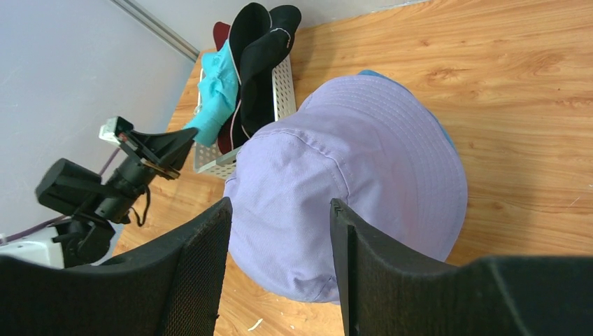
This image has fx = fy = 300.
Prompt: Which is closest to the camera between the spot at pixel (152, 131) and the spot at pixel (222, 230)?
Response: the spot at pixel (222, 230)

Prompt: What distance is the spot at pixel (280, 38) from the camera at? No need to be exact.
Response: 51 centimetres

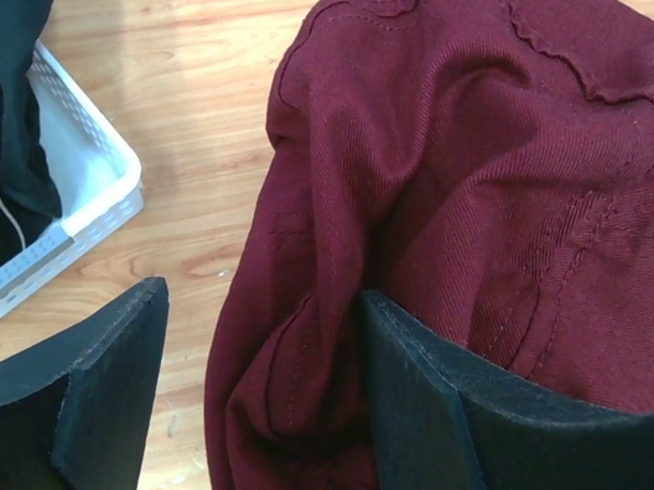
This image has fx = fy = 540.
Prompt: Which is closest to the camera between the spot at pixel (285, 396) and the spot at pixel (247, 178)?
Response: the spot at pixel (285, 396)

Prompt: What distance is the spot at pixel (162, 3) from the camera at? No need to be exact.
Response: 47 centimetres

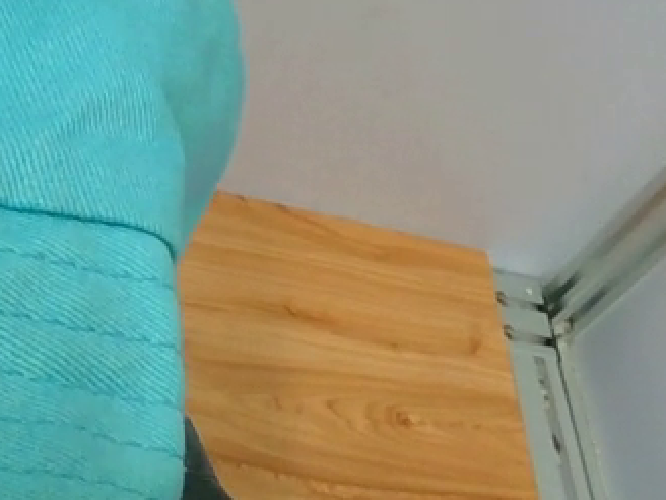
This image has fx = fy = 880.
Prompt: Which is closest to the camera between the spot at pixel (15, 143) and the spot at pixel (232, 397)?
Response: the spot at pixel (15, 143)

Prompt: What distance is the spot at pixel (602, 344) from the camera at? No need to be exact.
Response: 65 centimetres

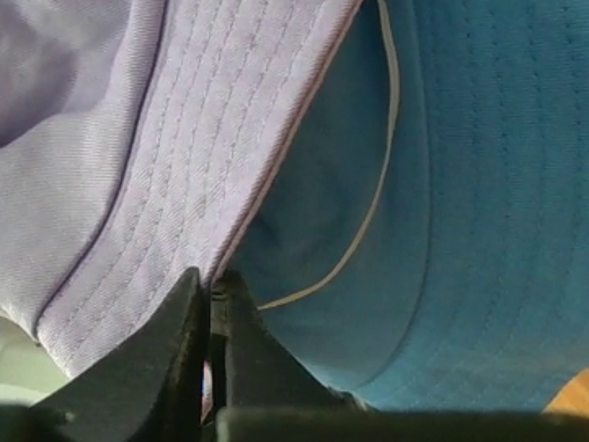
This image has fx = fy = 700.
Prompt: Which is closest to the camera between the spot at pixel (70, 225) and the spot at pixel (247, 343)?
Response: the spot at pixel (247, 343)

Prompt: What distance is the spot at pixel (363, 439) from the camera at? No need to be exact.
Response: 3 centimetres

